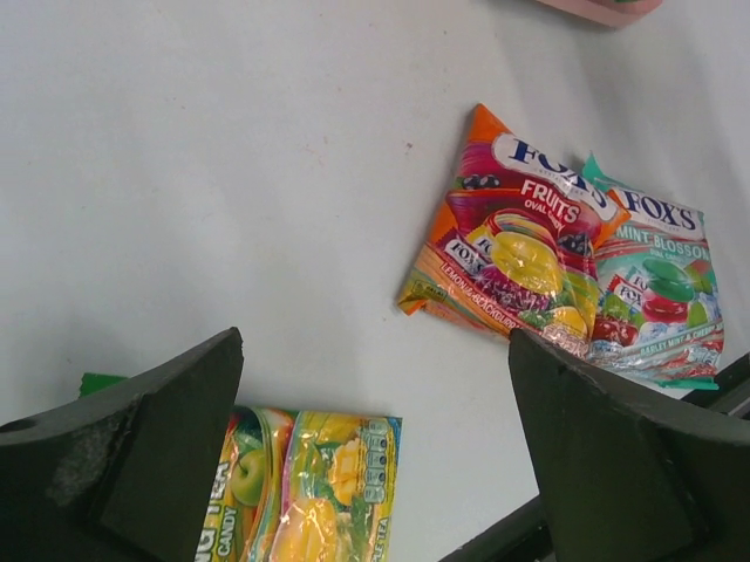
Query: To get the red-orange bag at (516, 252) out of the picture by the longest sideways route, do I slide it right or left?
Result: left
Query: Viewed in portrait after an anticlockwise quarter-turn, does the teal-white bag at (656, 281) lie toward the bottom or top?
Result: top
